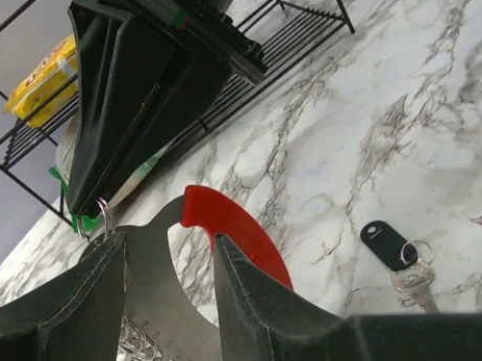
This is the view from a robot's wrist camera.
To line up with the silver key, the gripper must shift right.
